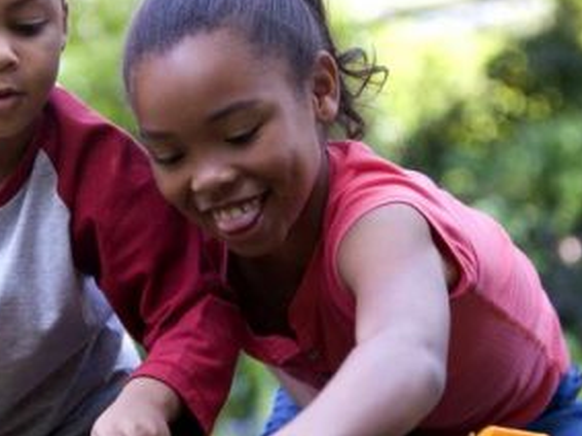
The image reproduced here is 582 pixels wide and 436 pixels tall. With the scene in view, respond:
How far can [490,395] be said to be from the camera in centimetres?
303

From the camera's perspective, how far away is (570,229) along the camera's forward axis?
957 cm

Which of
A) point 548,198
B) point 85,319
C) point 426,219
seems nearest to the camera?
point 426,219

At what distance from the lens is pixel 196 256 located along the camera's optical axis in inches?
114

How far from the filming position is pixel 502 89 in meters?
10.9

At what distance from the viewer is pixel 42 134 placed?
3084mm

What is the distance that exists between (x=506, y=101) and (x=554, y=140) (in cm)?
133

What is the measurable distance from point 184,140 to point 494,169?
290 inches

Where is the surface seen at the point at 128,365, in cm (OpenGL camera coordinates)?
(-36, -33, -344)

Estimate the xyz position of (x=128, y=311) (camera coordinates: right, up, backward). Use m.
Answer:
(-0.32, -0.18, -3.03)

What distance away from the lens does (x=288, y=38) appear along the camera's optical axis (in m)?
2.60

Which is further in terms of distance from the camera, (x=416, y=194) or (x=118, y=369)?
(x=118, y=369)

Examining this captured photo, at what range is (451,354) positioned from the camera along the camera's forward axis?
9.38ft

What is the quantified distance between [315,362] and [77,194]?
573mm

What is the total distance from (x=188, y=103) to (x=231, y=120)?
7 cm

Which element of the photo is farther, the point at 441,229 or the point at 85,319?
the point at 85,319

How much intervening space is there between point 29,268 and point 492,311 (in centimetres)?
90

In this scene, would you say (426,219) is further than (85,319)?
No

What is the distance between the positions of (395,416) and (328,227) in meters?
0.57

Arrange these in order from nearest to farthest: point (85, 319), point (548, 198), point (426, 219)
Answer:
point (426, 219), point (85, 319), point (548, 198)

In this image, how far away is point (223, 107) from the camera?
2.43 metres

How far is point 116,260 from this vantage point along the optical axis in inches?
116

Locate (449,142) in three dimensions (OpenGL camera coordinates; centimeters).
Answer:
(106, 50, -1056)
